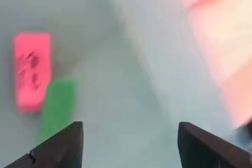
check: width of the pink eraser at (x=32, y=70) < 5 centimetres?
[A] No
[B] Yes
B
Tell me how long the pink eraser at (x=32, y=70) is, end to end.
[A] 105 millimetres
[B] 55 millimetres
B
